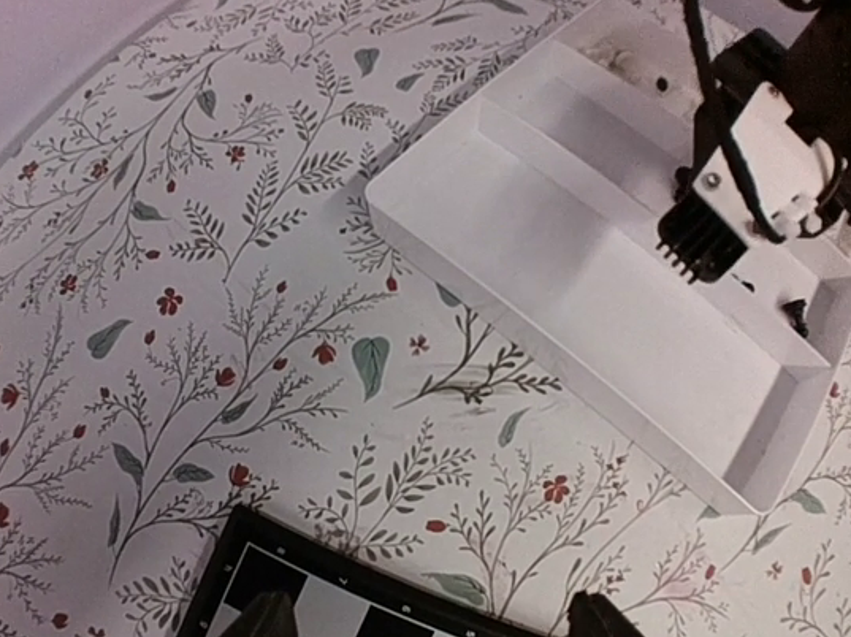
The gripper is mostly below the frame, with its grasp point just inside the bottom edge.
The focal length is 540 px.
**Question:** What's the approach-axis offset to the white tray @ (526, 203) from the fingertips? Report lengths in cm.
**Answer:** 25.3

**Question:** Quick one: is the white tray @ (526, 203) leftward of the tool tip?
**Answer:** nope

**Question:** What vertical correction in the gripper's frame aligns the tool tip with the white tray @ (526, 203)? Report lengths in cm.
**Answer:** up by 3.1

